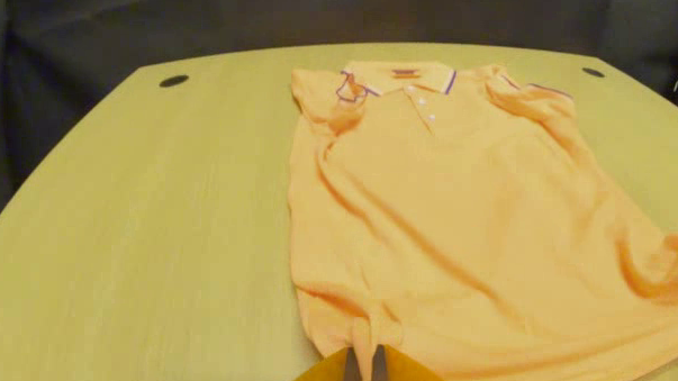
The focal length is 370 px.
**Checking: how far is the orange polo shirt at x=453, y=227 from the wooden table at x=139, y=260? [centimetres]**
25.6 centimetres

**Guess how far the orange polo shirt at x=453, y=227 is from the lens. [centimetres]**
27.2 centimetres

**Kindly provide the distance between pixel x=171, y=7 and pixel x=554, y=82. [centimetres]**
84.9 centimetres

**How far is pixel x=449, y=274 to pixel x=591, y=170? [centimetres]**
23.0 centimetres

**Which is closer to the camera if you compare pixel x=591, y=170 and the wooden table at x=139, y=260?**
the wooden table at x=139, y=260

